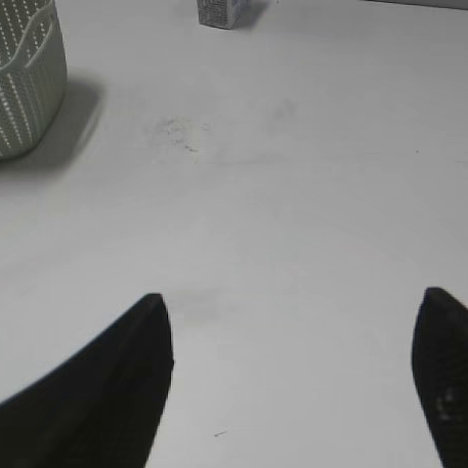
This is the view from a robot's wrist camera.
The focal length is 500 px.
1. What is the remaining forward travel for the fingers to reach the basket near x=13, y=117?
29.4 cm.
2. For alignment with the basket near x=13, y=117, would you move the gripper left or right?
That's left.
